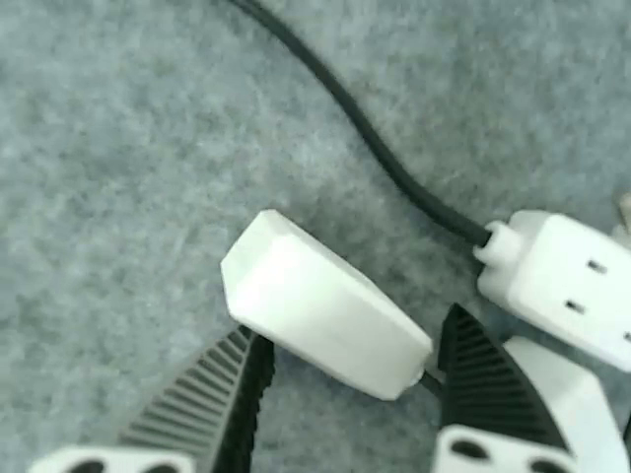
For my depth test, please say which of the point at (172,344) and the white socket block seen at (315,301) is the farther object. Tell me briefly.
The point at (172,344) lies farther out.
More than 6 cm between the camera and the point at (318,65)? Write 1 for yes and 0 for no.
1
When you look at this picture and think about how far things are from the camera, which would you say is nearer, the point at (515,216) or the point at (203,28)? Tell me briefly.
It's the point at (203,28).
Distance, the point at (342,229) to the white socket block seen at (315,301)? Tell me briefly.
That's roughly 3.4 cm.
